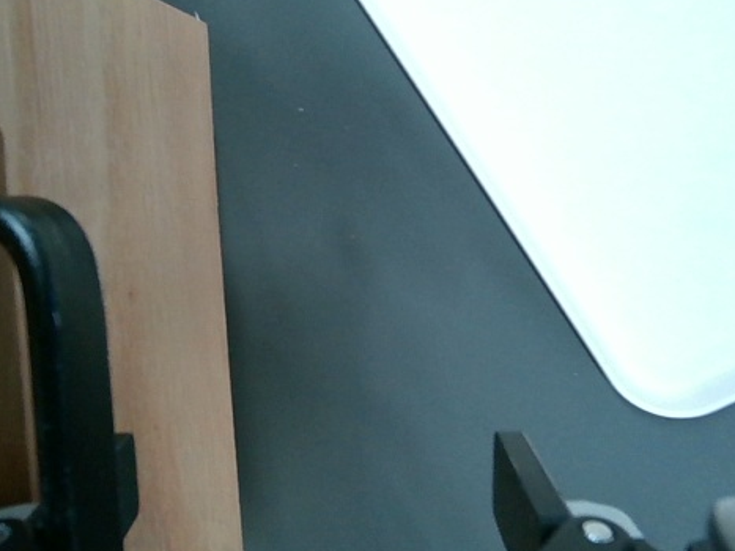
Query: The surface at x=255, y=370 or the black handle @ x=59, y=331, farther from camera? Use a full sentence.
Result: Depth comparison of the surface at x=255, y=370 and the black handle @ x=59, y=331: the farther is the surface at x=255, y=370.
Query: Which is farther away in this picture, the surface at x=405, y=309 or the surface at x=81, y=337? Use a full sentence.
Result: Of the pair the surface at x=405, y=309 and the surface at x=81, y=337, the one farther out is the surface at x=405, y=309.
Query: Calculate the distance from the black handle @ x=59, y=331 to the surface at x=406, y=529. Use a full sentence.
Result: In the real scene, the black handle @ x=59, y=331 and the surface at x=406, y=529 are separated by 33.2 cm, point to point.
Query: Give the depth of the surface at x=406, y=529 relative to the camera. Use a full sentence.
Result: The estimated depth of the surface at x=406, y=529 from the camera is 39.1 cm.
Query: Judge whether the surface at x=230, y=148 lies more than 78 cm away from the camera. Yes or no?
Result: No.
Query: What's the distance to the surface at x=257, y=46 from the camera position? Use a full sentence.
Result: The z-distance from the camera to the surface at x=257, y=46 is 38.0 cm.
